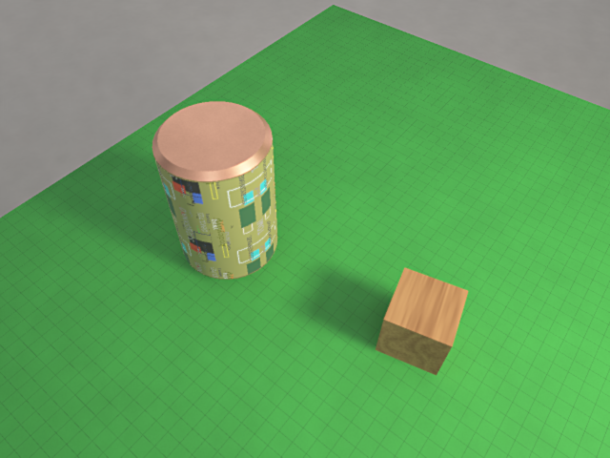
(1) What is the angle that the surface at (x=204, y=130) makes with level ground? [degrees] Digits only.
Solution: 0
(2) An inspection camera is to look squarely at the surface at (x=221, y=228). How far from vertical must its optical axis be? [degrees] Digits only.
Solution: 90
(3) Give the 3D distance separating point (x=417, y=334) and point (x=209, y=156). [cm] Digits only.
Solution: 16
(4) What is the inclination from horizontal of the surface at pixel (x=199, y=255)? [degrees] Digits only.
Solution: 90
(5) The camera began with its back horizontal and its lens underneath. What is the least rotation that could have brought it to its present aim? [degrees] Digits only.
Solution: 39
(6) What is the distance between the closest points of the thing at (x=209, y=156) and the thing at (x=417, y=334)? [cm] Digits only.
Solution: 10
